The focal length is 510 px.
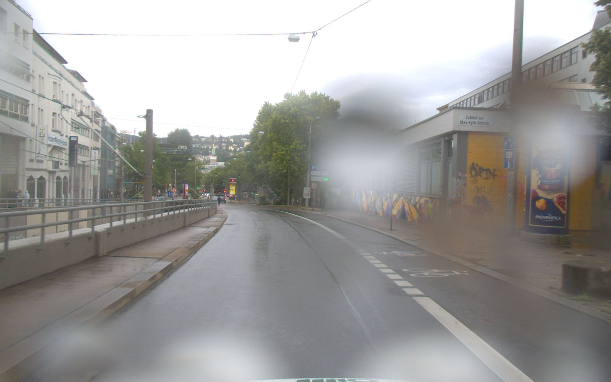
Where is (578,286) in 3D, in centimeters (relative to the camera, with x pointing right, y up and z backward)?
(396, -139, -759)

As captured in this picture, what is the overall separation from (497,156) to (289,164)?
123ft

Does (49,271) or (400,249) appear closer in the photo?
(49,271)

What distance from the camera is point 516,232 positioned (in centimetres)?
1792

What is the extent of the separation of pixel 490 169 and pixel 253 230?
9887mm

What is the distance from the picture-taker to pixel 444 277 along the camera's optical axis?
9.52 metres

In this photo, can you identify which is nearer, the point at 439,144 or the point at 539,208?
the point at 539,208

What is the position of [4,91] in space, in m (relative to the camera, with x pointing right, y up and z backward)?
(-26.70, 7.98, -44.83)

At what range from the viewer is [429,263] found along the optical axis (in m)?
11.3

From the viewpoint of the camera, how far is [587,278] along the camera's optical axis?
24.7ft

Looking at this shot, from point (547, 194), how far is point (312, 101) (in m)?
45.7

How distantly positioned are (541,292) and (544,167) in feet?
30.1

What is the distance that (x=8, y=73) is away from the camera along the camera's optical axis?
151 feet

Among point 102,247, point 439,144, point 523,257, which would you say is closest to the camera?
point 102,247

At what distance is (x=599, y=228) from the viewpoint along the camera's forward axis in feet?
67.2

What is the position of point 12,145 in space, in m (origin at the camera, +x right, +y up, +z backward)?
(-28.72, 3.92, -49.60)

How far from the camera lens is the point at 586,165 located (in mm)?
20437

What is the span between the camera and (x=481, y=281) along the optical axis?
8999 mm

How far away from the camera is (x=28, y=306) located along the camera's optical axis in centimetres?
608

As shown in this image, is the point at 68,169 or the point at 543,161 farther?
the point at 68,169

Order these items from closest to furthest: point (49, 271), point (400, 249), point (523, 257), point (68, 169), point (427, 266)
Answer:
point (49, 271)
point (427, 266)
point (523, 257)
point (400, 249)
point (68, 169)

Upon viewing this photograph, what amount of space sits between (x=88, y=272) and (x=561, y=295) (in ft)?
24.9

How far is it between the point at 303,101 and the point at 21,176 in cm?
3048
